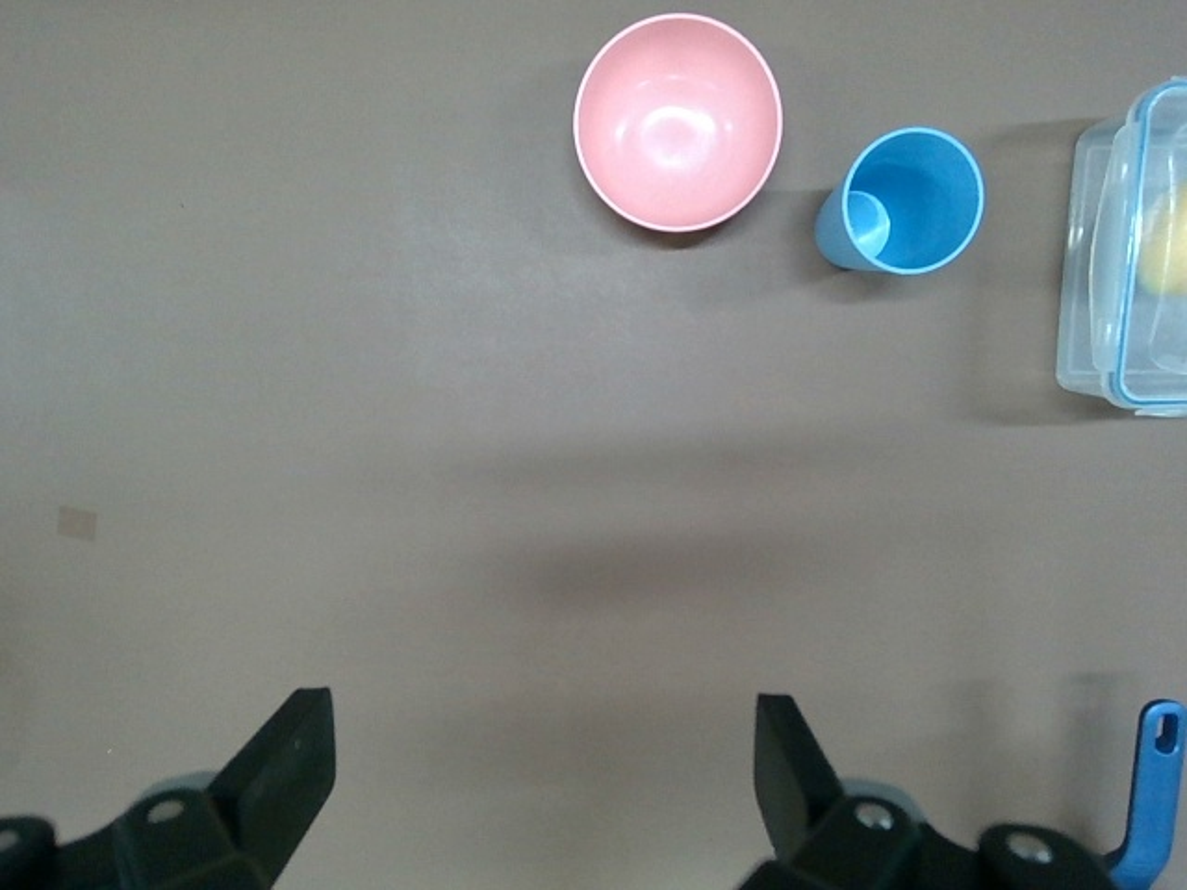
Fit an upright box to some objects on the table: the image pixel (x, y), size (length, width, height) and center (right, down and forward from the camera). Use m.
- blue plastic cup: [913, 199]; [0.088, 0.079, 0.099]; [0.189, -0.153, 0.472] m
- pink bowl: [677, 123]; [0.133, 0.130, 0.048]; [0.056, -0.215, 0.492] m

